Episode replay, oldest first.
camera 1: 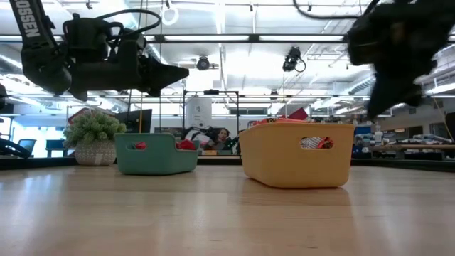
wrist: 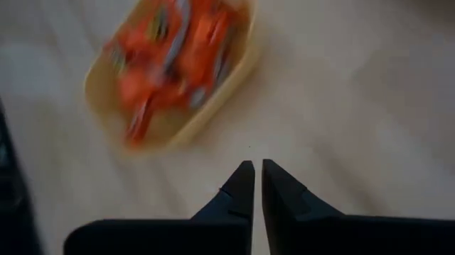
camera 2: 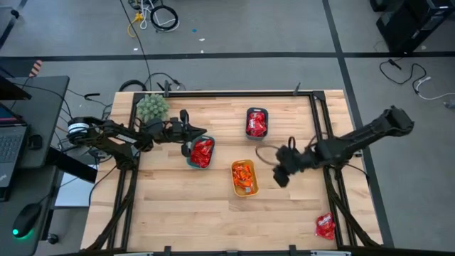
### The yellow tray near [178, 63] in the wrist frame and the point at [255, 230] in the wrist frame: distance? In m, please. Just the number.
0.144

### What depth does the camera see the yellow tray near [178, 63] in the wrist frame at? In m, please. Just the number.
0.170

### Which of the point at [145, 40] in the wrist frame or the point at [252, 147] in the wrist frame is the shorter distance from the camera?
point at [145, 40] in the wrist frame

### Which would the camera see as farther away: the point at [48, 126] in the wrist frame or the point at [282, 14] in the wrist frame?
point at [48, 126] in the wrist frame

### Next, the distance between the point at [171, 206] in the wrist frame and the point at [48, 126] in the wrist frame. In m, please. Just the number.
0.228

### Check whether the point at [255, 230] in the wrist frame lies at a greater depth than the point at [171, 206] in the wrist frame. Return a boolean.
false

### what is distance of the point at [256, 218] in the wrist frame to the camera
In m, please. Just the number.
0.188

